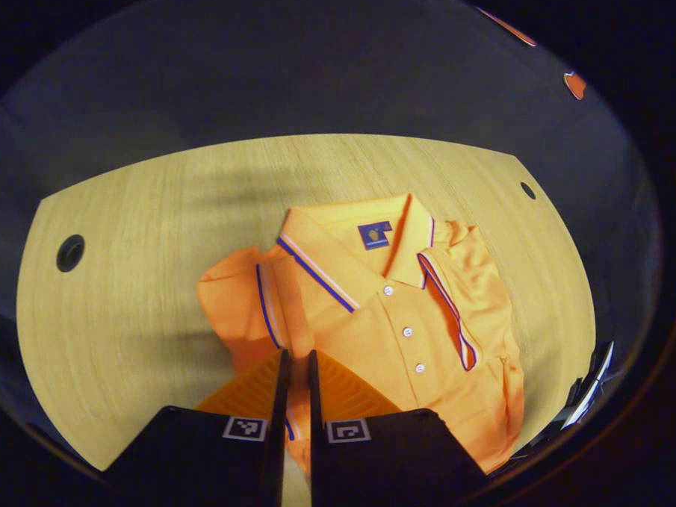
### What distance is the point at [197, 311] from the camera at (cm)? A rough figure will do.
17

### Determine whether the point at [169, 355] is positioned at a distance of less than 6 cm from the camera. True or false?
False.

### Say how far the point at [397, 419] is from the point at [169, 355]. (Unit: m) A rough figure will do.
0.19

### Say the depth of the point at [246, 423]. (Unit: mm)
58

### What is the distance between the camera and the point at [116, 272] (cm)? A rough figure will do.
16

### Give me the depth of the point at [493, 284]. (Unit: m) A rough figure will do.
0.24

